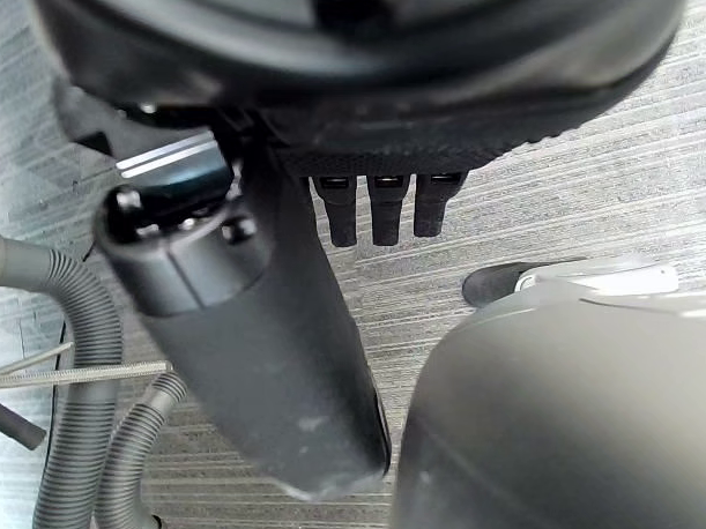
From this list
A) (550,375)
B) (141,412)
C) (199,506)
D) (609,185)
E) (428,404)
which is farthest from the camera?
(199,506)

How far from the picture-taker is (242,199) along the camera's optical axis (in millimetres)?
54

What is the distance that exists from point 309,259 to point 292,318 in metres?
0.012

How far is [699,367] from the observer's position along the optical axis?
6.5 centimetres

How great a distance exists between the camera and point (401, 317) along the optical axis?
0.626 meters

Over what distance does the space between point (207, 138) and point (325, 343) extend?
4.3cm

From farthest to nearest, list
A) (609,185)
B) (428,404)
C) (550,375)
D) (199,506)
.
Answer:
(199,506)
(609,185)
(428,404)
(550,375)

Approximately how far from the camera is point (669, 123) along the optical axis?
508mm

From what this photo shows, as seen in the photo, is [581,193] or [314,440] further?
[581,193]

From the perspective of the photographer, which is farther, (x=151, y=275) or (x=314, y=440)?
(x=314, y=440)

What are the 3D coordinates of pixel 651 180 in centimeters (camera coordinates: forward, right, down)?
(51.3, 45.0, -12.6)

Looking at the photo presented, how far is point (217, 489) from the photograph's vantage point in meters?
0.714

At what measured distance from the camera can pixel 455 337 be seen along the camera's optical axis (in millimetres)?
109

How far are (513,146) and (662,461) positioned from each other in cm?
5.5

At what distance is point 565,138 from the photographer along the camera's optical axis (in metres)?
0.555

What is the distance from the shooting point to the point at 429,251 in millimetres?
615

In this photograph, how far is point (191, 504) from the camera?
2.396 ft

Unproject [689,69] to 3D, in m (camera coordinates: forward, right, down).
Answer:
(0.501, 0.504, -0.292)

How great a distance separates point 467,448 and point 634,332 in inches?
2.33

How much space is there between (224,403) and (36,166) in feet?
3.658

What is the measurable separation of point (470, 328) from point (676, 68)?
26.77 inches

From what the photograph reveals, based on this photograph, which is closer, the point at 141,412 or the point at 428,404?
the point at 428,404

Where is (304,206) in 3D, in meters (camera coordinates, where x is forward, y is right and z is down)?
(0.070, -0.010, -0.012)
